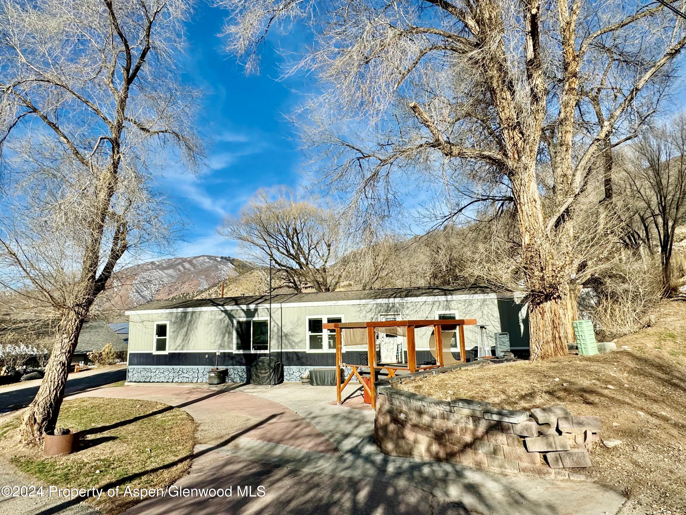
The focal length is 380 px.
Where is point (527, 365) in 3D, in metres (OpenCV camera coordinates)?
(3.13, 1.84, 6.50)

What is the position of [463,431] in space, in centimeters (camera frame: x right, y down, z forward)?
(141, 204, 448)

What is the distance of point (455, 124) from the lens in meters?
8.36

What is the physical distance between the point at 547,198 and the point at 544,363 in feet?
19.0

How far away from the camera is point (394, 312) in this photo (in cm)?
1348

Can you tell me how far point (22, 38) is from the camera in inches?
288

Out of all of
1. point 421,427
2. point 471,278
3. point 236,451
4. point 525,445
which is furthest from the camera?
point 471,278

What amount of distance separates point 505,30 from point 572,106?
7.99 feet

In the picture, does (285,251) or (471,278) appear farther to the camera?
(285,251)

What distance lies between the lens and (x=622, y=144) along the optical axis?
39.0 feet

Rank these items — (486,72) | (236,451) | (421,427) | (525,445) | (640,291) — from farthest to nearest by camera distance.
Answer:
(640,291) > (486,72) > (236,451) > (421,427) > (525,445)

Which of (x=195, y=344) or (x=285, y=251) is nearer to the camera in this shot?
(x=195, y=344)

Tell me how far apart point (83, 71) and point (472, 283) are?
11860 mm

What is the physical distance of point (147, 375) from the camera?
16.3m

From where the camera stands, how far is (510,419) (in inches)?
159

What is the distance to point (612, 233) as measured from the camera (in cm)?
962

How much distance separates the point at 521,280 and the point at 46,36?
1038 centimetres

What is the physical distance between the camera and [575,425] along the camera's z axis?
3.94m

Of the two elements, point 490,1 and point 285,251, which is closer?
point 490,1

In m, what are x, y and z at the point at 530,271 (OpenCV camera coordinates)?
(3.37, 0.25, 6.89)

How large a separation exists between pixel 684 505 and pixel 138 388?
16121mm

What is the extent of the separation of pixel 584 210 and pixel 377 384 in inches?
292

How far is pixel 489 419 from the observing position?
13.8ft
